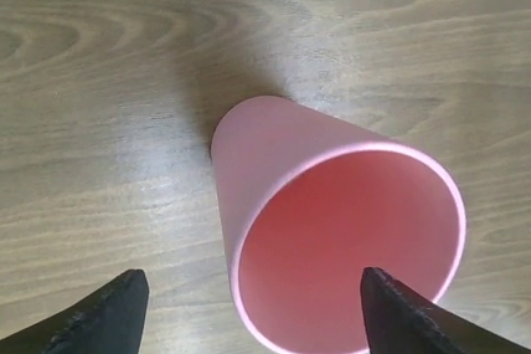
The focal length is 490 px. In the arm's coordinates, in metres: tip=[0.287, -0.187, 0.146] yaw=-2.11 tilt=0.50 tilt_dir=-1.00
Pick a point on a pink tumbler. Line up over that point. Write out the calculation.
Pink tumbler: at (324, 199)
Going straight down, the gripper lands at: (225, 218)
Error right in the image ≈ 0.061 m
Error up in the image ≈ -0.017 m (measured parallel to the ground, though from here the point appears above the landing spot)
Image right, in the arm's axes = (cos(yaw), sin(yaw)) = (cos(-2.11), sin(-2.11)) = (-0.513, -0.858)
Image up, in the arm's axes = (-sin(yaw), cos(yaw)) = (0.858, -0.513)
Move = error right × image right + error up × image up = 0.061 × (-0.513, -0.858) + (-0.017) × (0.858, -0.513) = (-0.046, -0.044) m
New position = tip + move = (0.287, -0.187) + (-0.046, -0.044) = (0.241, -0.231) m
Length of the move = √((-0.046)² + (-0.044)²) = 0.064 m
Already lined up (within 0.02 m)? 0.064 ≥ 0.02, so no
